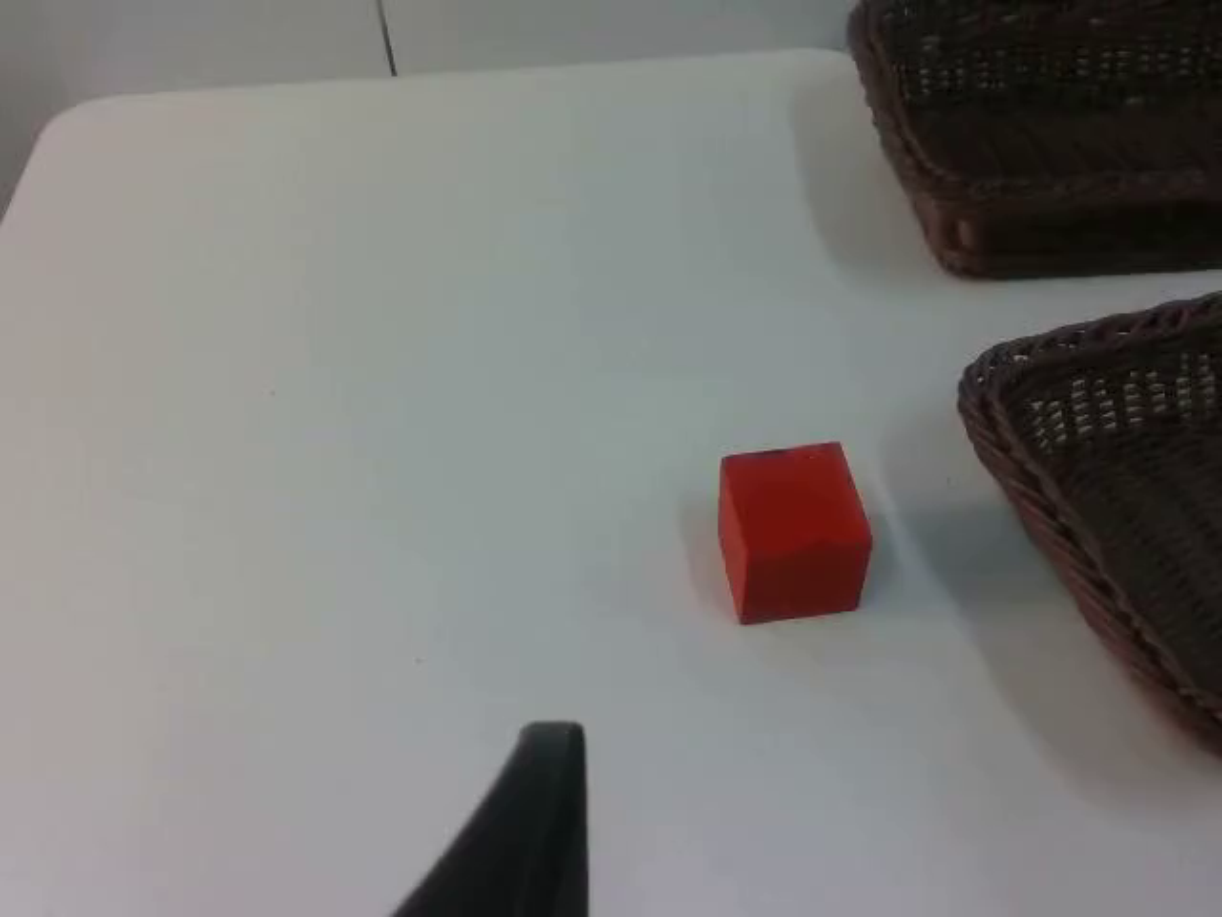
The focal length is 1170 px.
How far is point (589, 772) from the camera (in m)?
0.429
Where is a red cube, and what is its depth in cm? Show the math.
Position in the image: (791, 516)
Opposite edges: (784, 450), (805, 615)
Apparent span = √((805 - 784)² + (615 - 450)²) = 166 px
Real span ≈ 6.6 cm
Distance = focal length × real span / apparent span = 1170 × 6.6 / 166 = 46.5 cm
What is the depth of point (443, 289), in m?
0.608
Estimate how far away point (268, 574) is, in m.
0.492
